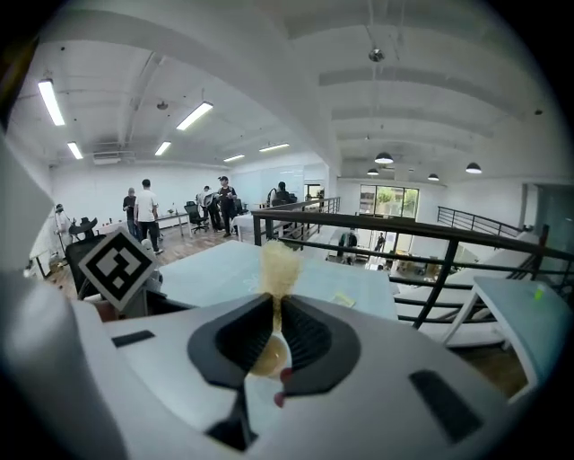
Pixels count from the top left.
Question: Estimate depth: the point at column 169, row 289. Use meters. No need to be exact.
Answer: 0.50 m

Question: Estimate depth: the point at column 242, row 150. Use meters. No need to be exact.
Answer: 5.35 m

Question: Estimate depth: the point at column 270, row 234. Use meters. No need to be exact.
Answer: 1.16 m

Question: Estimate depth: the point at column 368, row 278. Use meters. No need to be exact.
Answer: 0.58 m

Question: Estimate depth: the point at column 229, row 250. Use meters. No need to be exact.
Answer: 0.97 m

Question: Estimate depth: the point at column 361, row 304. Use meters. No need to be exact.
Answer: 0.43 m

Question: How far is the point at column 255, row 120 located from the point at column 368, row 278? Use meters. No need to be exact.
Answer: 4.54 m

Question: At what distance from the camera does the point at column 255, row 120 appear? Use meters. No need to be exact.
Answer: 3.33 m

